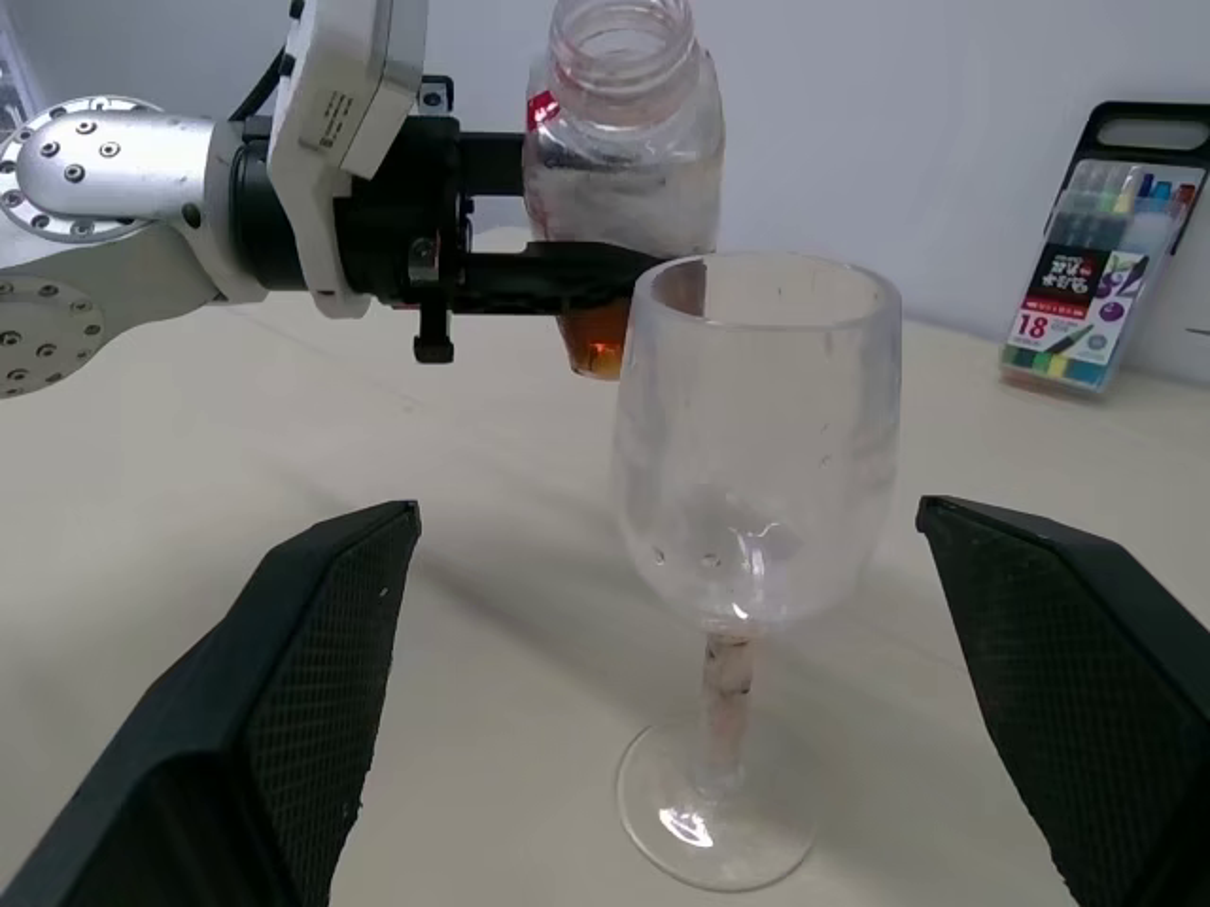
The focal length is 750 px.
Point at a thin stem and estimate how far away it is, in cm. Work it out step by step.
Position in the image: (728, 652)
Opposite edges: (701, 714), (746, 718)
Size in pixels = √((746 − 701)² + (718 − 714)²) = 45 px
Physical size ≈ 1.5 cm
Distance = focal length × physical size ÷ size in pixels = 750 × 1.5 ÷ 45 = 25.0 cm
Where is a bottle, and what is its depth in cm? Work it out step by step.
Position in the image: (624, 112)
Opposite edges: (528, 119), (722, 132)
Size in pixels = √((722 − 528)² + (132 − 119)²) = 194 px
Physical size ≈ 6.1 cm
Distance = focal length × physical size ÷ size in pixels = 750 × 6.1 ÷ 194 = 23.6 cm
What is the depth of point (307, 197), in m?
0.21
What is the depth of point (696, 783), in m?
0.24
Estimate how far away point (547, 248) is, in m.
0.24
